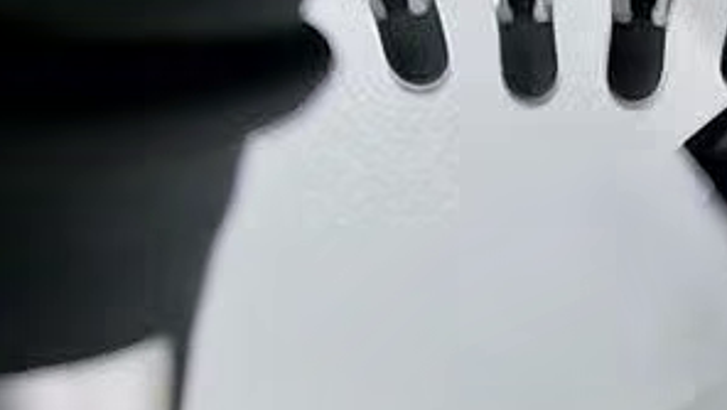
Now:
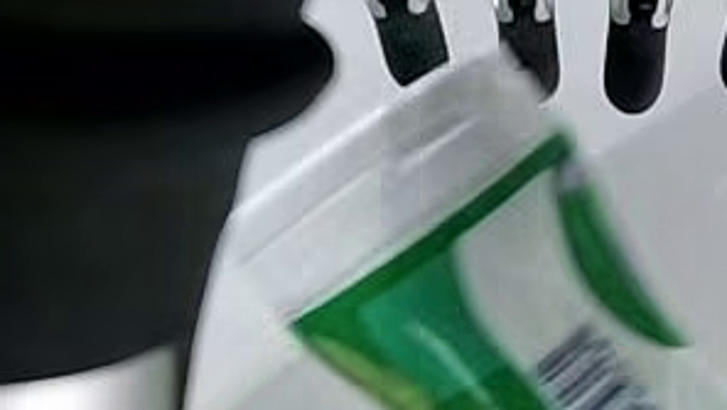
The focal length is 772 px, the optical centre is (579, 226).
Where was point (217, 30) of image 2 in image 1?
on the gripper
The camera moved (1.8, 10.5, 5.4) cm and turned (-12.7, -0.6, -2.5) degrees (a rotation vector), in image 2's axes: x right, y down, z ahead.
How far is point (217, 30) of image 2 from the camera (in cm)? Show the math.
In image 1: it moves with the camera, so can't triangulate
Depth ≈ 5.5 cm
